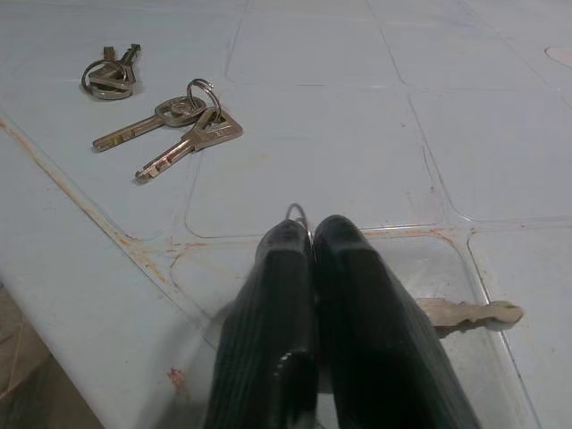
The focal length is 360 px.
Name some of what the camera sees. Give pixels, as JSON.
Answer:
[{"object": "thin key ring", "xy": [302, 216]}]

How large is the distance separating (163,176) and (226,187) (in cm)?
2.8

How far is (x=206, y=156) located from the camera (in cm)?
16.2

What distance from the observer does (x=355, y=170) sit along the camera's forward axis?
165 millimetres

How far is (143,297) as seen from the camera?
0.372ft

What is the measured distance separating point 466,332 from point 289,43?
222 mm

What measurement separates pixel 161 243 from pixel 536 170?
0.182 m

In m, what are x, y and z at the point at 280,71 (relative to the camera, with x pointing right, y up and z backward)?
(-0.006, 0.087, -0.224)

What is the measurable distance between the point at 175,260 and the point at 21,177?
0.262 ft

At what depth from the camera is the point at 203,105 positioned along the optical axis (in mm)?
185

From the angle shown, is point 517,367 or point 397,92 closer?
point 517,367

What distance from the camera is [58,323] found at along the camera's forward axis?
10.5cm

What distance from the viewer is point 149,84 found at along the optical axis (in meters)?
0.198

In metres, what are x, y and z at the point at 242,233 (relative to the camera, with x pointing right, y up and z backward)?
(-0.018, -0.009, -0.134)

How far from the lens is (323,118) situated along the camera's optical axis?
0.193 metres

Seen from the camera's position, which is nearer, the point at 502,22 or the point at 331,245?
the point at 331,245

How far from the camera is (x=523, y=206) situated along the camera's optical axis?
15.9 cm

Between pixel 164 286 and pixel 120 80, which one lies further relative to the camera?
pixel 120 80
